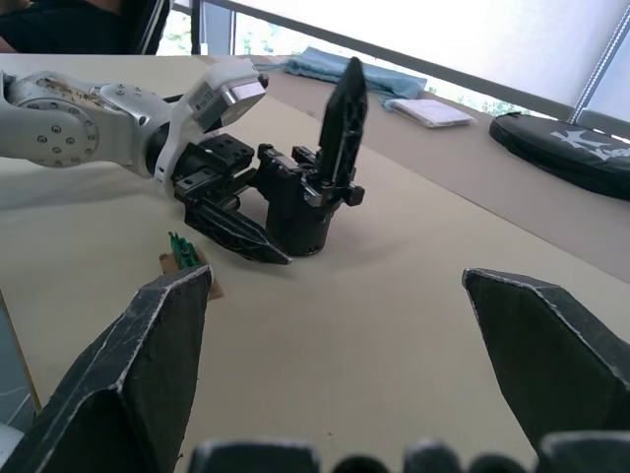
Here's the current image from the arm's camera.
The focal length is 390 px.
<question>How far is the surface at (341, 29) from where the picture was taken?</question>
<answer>112.6 centimetres</answer>
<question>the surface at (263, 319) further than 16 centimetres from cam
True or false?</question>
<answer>True</answer>
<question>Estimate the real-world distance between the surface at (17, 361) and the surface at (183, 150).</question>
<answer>15.6 centimetres</answer>
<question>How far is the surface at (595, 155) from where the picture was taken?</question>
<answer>52.9 centimetres</answer>
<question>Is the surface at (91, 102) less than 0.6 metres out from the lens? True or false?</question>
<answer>True</answer>
